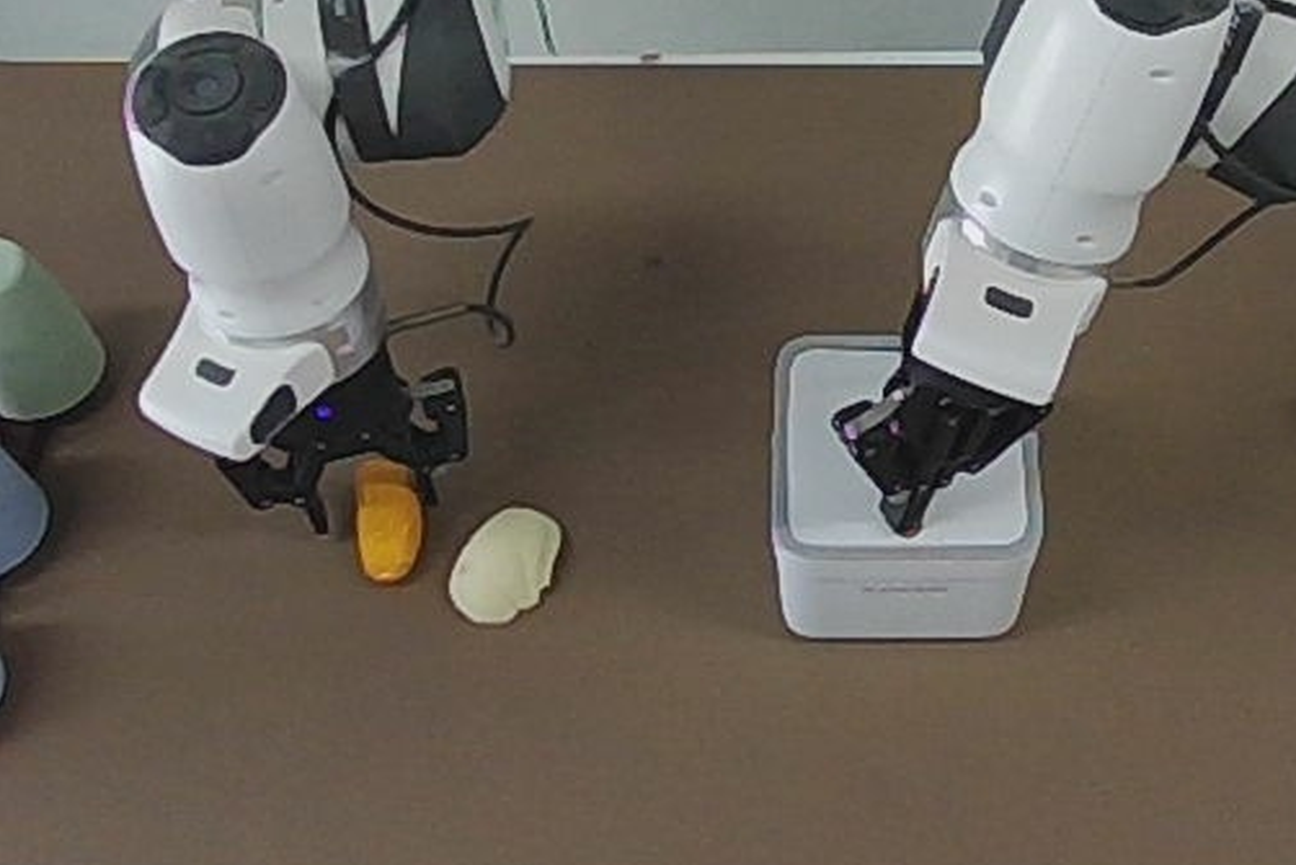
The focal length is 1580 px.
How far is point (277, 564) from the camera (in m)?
0.975
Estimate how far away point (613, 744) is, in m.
0.914
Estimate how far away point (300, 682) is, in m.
0.928
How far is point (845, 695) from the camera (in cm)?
93.4
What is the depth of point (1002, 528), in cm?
86.4
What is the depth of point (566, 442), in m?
1.035
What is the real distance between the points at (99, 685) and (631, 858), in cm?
33.3
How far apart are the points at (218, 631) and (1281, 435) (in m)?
0.679
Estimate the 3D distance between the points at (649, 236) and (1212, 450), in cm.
42.2
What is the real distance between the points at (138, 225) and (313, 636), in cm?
37.1
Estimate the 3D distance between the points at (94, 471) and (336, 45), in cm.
39.3
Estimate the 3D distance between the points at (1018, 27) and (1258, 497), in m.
0.466
